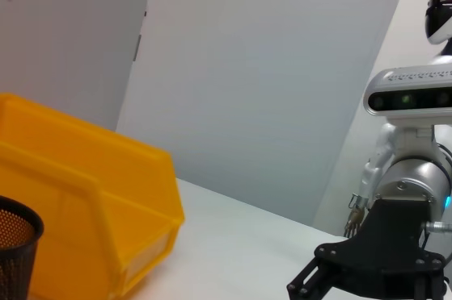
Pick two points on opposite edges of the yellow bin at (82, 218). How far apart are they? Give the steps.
True size ≈ 17.7 cm
Opposite edges: (38, 299), (103, 128)
Size in the image = √((103 - 38)² + (299 - 128)²) = 183 px
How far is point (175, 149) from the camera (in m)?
0.878
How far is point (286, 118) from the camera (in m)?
0.869
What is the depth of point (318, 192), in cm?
91.5
